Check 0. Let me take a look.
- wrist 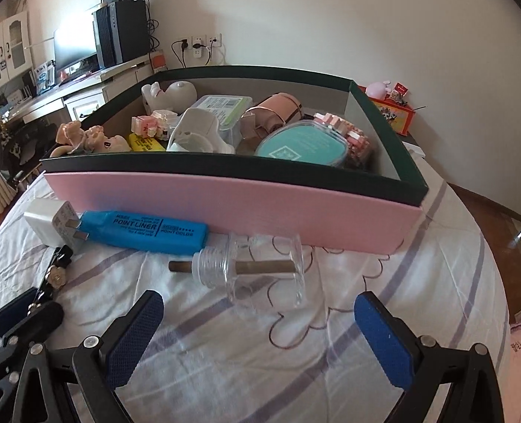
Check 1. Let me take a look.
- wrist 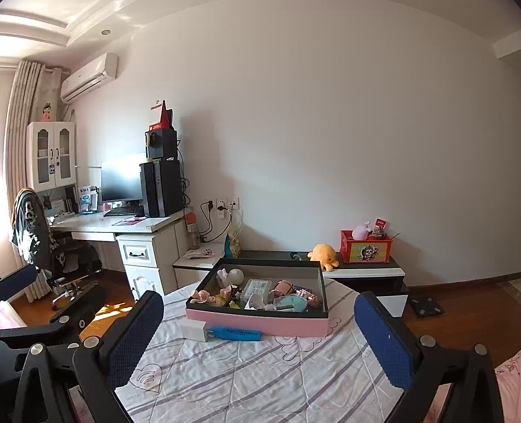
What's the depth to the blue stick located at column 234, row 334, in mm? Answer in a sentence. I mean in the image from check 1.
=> Looking through the camera, the blue stick located at column 234, row 334 is about 382 mm away.
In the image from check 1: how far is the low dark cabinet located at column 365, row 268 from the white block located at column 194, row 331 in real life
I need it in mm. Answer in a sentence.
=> The low dark cabinet located at column 365, row 268 lies at a distance from the white block located at column 194, row 331 of about 1210 mm.
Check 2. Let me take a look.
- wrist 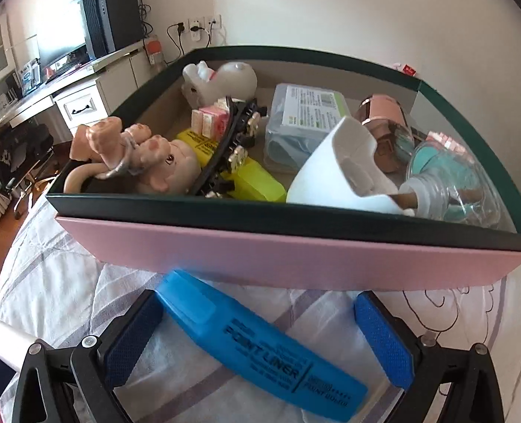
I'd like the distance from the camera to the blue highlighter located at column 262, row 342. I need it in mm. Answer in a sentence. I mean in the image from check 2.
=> From where the picture was taken, the blue highlighter located at column 262, row 342 is about 78 mm away.
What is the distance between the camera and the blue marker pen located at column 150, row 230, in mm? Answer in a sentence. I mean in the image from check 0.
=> Relative to the camera, the blue marker pen located at column 150, row 230 sits at a depth of 131 mm.
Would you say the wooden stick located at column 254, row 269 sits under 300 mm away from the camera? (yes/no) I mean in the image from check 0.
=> Yes.
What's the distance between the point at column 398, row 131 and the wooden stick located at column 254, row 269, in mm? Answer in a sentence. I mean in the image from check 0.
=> The wooden stick located at column 254, row 269 lies at a distance from the point at column 398, row 131 of about 1233 mm.
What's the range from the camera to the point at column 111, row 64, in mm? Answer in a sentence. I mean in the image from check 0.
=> The point at column 111, row 64 has a depth from the camera of 784 mm.
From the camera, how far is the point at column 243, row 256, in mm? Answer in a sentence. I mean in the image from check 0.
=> From where the picture was taken, the point at column 243, row 256 is about 134 mm away.
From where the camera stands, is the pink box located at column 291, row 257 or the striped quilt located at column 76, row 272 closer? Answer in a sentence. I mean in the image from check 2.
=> Of the pink box located at column 291, row 257 and the striped quilt located at column 76, row 272, the lower depth value goes to the pink box.
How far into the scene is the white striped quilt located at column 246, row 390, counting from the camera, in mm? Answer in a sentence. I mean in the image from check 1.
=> The distance from the camera to the white striped quilt located at column 246, row 390 is 261 mm.
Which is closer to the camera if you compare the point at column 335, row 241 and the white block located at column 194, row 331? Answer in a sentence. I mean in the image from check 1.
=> Comparing the point at column 335, row 241 with the white block located at column 194, row 331, the nearer to the camera is the white block located at column 194, row 331.
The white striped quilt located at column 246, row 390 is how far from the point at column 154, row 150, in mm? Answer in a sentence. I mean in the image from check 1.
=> A straight line from the point at column 154, row 150 to the white striped quilt located at column 246, row 390 would be 1447 mm long.
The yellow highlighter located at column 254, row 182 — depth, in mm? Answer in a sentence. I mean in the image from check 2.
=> The camera is separated from the yellow highlighter located at column 254, row 182 by 121 mm.
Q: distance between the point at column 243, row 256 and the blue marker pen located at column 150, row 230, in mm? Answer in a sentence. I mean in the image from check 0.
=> Going straight from the point at column 243, row 256 to the blue marker pen located at column 150, row 230 covers 61 mm.
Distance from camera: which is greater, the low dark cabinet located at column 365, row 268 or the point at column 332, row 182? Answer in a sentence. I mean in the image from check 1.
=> Checking the low dark cabinet located at column 365, row 268 against the point at column 332, row 182, the farther from the camera turns out to be the point at column 332, row 182.
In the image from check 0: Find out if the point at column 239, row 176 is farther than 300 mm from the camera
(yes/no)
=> No.
